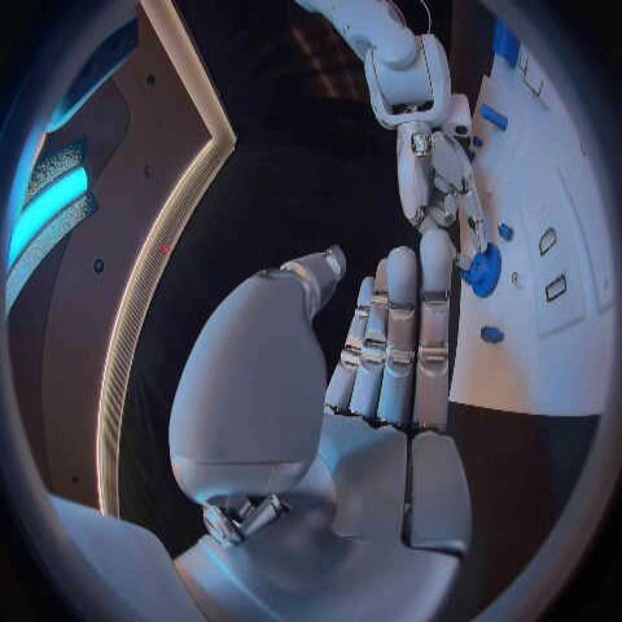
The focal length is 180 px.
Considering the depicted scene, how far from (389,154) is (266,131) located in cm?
107.0

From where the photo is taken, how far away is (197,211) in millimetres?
977

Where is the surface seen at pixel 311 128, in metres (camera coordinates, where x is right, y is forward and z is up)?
(-0.028, 1.138, 1.177)

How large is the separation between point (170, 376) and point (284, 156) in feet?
4.34

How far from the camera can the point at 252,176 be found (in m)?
1.05

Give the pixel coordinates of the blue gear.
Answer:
[481,271]

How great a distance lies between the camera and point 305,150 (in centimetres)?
106.7

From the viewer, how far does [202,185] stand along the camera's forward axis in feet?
3.38

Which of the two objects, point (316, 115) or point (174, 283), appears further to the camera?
point (316, 115)

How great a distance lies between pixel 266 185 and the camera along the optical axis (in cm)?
100.5

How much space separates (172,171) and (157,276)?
59.1 centimetres

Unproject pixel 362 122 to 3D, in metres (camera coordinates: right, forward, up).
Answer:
(0.374, 1.069, 1.200)

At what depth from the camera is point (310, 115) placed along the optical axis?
116.3 cm

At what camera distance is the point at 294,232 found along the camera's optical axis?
34.41 inches

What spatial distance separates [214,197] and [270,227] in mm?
545

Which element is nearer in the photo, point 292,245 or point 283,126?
point 292,245

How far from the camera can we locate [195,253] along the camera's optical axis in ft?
2.84
